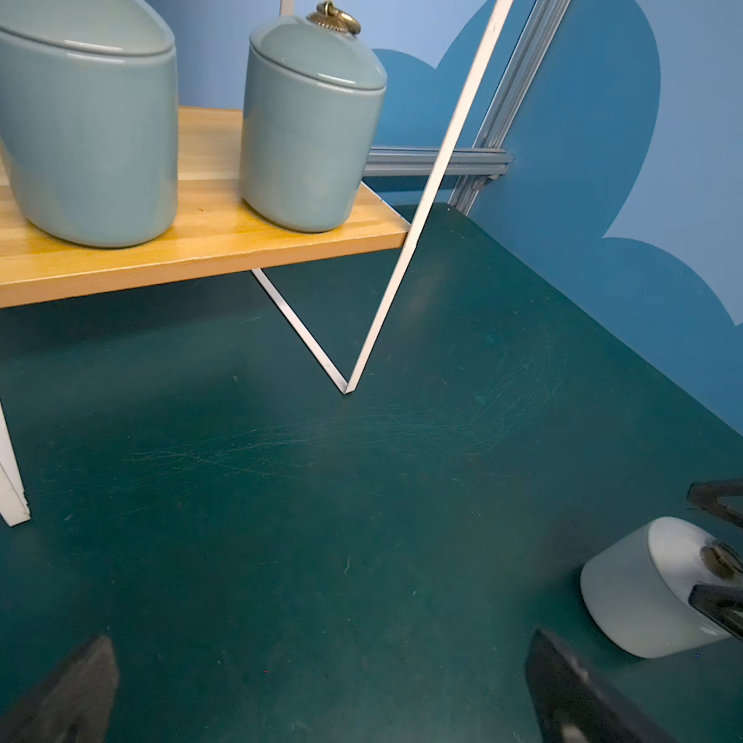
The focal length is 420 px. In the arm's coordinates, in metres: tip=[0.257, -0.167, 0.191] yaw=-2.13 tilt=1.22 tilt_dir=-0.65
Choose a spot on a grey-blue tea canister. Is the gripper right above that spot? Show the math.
Grey-blue tea canister: at (77, 70)
Going straight down, the gripper lands at: (241, 737)
Error right in the picture ≈ -0.100 m
Error up in the picture ≈ 0.154 m
Picture right, in the arm's axes = (cos(yaw), sin(yaw)) = (cos(-2.13), sin(-2.13)) = (-0.531, -0.848)
Picture up, in the arm's axes = (-sin(yaw), cos(yaw)) = (0.848, -0.531)
Move = error right × picture right + error up × picture up = -0.100 × (-0.531, -0.848) + 0.154 × (0.848, -0.531) = (0.184, 0.003) m
New position = tip + move = (0.257, -0.167) + (0.184, 0.003) = (0.441, -0.164) m
Length of the move = √(0.184² + 0.003²) = 0.184 m
Lined up (within 0.02 m)? 0.184 ≥ 0.02, so no
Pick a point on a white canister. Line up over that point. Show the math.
White canister: at (638, 579)
Going straight down, the gripper lands at: (241, 737)
Error right in the picture ≈ 0.254 m
Error up in the picture ≈ 0.081 m
Picture right, in the arm's axes = (cos(yaw), sin(yaw)) = (cos(-2.13), sin(-2.13)) = (-0.531, -0.848)
Picture up, in the arm's axes = (-sin(yaw), cos(yaw)) = (0.848, -0.531)
Move = error right × picture right + error up × picture up = 0.254 × (-0.531, -0.848) + 0.081 × (0.848, -0.531) = (-0.066, -0.258) m
New position = tip + move = (0.257, -0.167) + (-0.066, -0.258) = (0.191, -0.425) m
Length of the move = √((-0.066)² + (-0.258)²) = 0.266 m
Lined up before moving (within 0.02 m)? 0.266 ≥ 0.02, so no
